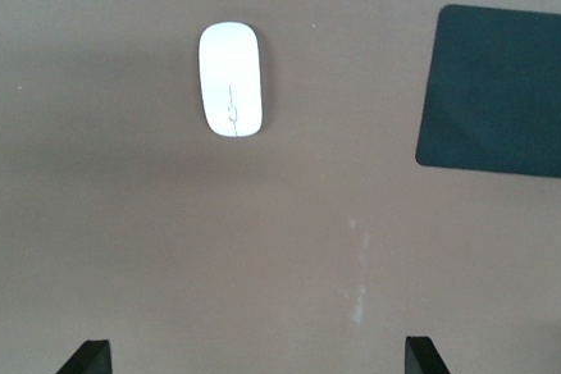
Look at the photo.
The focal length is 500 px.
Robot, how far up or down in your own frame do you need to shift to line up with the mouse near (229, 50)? It's 13.8cm up.
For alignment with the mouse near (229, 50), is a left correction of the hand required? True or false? True.
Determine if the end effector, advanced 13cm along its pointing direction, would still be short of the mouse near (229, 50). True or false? True.
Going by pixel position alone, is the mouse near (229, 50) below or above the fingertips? The mouse near (229, 50) appears above the fingertips in the shot.
